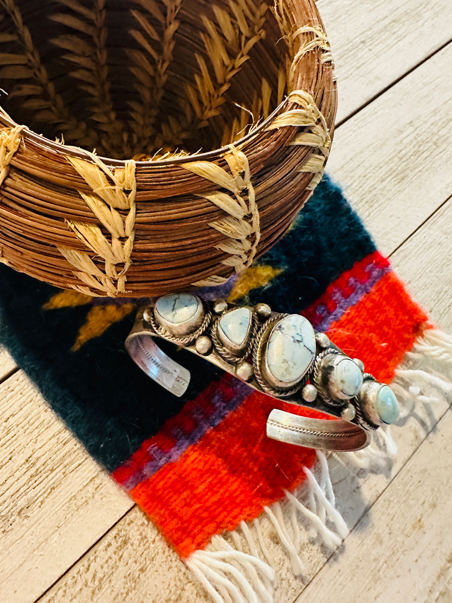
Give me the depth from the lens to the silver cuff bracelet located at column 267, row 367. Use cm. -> Looks like 15.9cm.
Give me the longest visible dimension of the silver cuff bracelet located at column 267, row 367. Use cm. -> Around 6.6cm, longest side.
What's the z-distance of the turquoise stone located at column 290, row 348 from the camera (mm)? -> The turquoise stone located at column 290, row 348 sits about 160mm away.
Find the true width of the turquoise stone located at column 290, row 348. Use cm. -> My estimate is 1.1cm.
